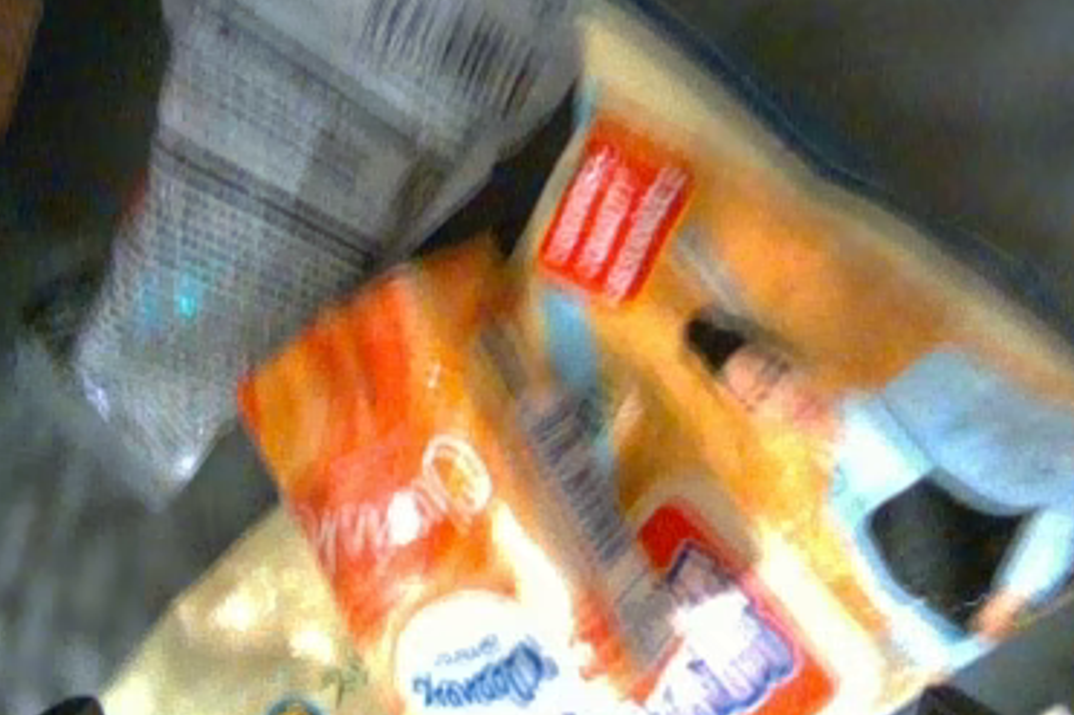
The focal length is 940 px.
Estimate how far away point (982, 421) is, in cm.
14.6
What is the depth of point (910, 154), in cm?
17.4
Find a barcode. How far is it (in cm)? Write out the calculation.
Position in the image: (435, 33)
Edge pixels: (434, 75), (473, 5)
Size in the image = sqrt((473 - 434)^2 + (75 - 5)^2) = 80 px
Physical size: about 1.3 cm
Depth = focal length * physical size / size in the image = 940 * 1.3 / 80 = 15.3 cm
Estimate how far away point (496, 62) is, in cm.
16.5
